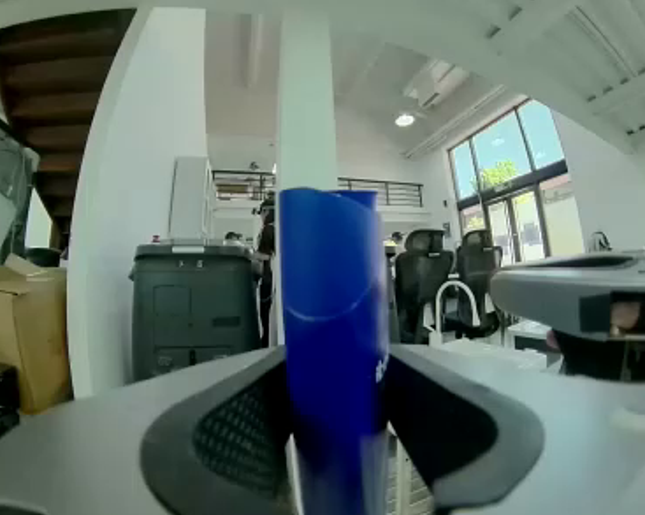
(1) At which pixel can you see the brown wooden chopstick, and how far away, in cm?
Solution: I can't spot any brown wooden chopstick.
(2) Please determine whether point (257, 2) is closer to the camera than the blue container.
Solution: no
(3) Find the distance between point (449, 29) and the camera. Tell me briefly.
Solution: The depth at point (449, 29) is 133.9 cm.
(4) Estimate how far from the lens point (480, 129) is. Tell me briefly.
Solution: The camera sees point (480, 129) at a depth of 565.5 cm.
